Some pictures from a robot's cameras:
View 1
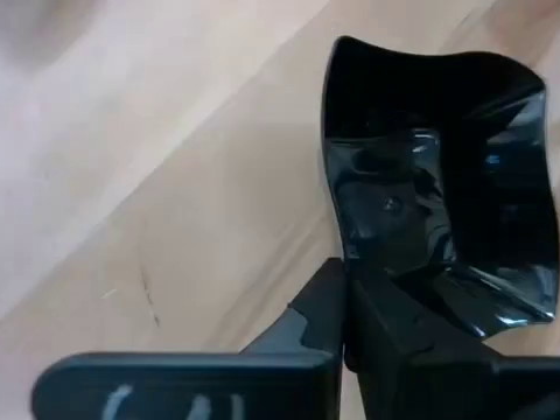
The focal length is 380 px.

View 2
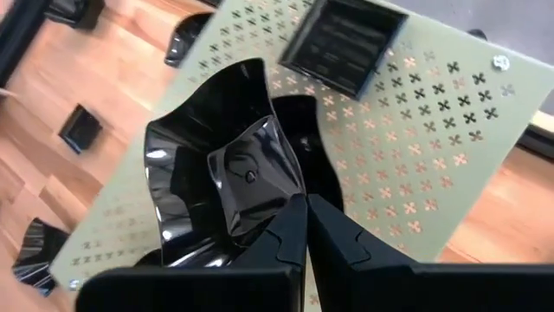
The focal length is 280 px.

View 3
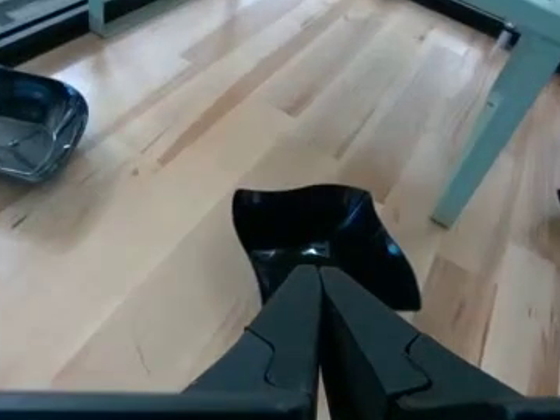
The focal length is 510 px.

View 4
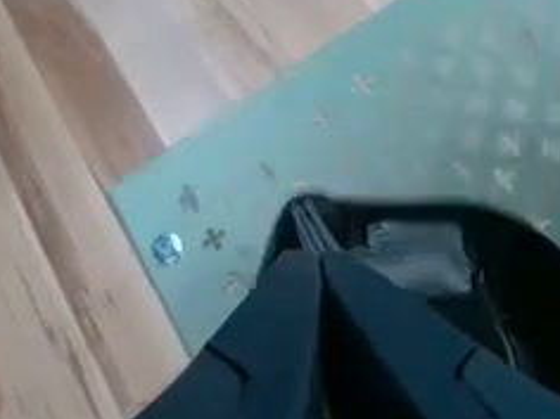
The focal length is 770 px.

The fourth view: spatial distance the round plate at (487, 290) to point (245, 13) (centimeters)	28.8
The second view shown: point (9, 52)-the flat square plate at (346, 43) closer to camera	flat square plate at (346, 43)
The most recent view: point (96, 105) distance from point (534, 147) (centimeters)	29.0
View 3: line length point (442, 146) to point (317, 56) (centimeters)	14.7
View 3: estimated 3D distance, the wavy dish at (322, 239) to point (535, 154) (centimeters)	25.6
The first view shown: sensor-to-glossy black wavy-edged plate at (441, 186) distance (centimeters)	14.3
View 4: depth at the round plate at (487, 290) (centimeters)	18.4
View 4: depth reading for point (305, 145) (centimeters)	23.2
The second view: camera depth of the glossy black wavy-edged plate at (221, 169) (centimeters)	16.0
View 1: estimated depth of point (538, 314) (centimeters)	12.9
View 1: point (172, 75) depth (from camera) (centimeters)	12.9
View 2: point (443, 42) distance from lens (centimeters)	17.6
